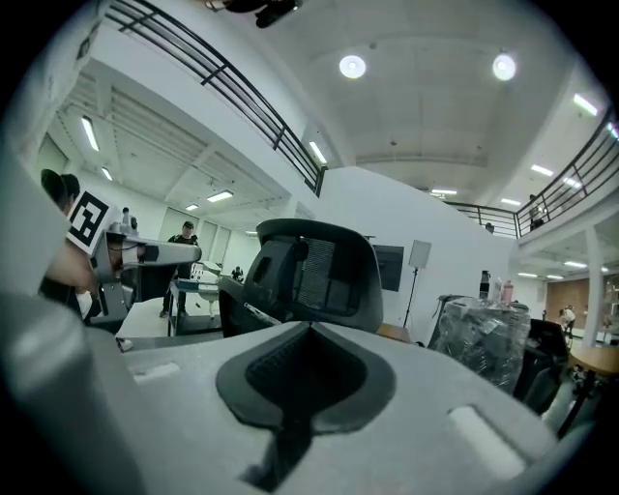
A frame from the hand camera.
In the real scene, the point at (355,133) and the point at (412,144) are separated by 2.23 meters, point to point.
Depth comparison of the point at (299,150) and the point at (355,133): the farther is the point at (355,133).
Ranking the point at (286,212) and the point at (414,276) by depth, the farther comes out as the point at (286,212).
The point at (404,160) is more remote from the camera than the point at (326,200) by 1.58 meters.
